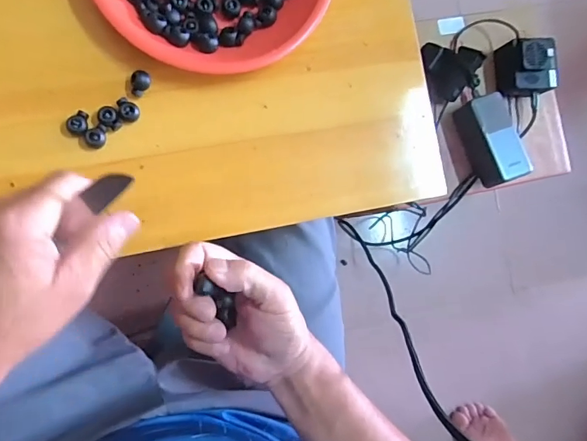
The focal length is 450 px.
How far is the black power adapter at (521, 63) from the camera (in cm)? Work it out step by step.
Opposite edges: (494, 67), (557, 67)
Physical size ≈ 9.8 cm
Apparent size = 557 − 494 = 63 px
Distance from the camera = focal length × physical size ÷ apparent size = 450 × 9.8 ÷ 63 = 70.0 cm
